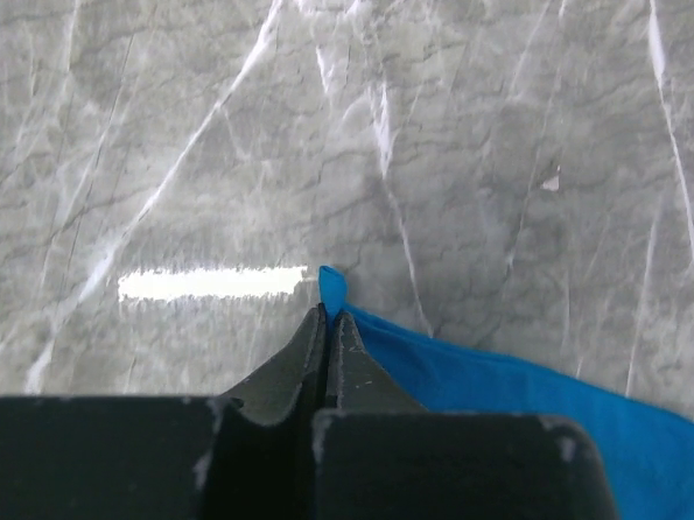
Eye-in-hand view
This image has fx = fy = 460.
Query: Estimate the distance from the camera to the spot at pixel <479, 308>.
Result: I'd say 15.6 cm.
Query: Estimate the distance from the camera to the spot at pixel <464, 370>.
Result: I'd say 15.4 cm.
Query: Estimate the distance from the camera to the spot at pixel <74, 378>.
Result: I'd say 15.5 cm.
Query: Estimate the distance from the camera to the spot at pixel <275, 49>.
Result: I'd say 15.6 cm.
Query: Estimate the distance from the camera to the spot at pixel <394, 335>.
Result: I'd say 15.4 cm.
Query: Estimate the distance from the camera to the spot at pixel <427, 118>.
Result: I'd say 15.6 cm.
